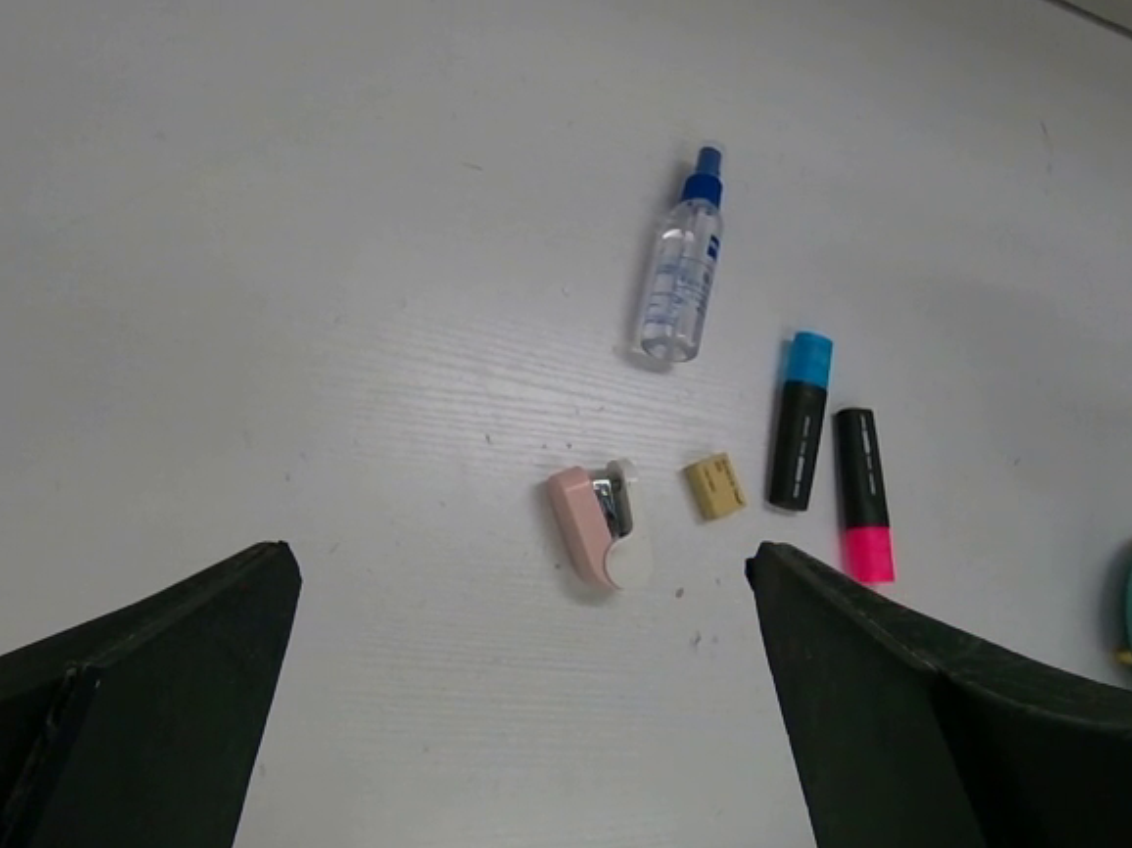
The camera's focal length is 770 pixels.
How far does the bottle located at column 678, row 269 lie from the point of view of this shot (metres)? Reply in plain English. From the viewpoint of this photo, the bottle located at column 678, row 269 is 0.410 metres away.
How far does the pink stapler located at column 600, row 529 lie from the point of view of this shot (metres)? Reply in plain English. From the viewpoint of this photo, the pink stapler located at column 600, row 529 is 0.372 metres away.
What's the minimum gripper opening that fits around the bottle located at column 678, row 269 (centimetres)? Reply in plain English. The bottle located at column 678, row 269 measures 3.9 centimetres across.
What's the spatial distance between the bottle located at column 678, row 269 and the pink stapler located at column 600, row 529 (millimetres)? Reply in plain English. The Euclidean distance from the bottle located at column 678, row 269 to the pink stapler located at column 600, row 529 measures 149 millimetres.
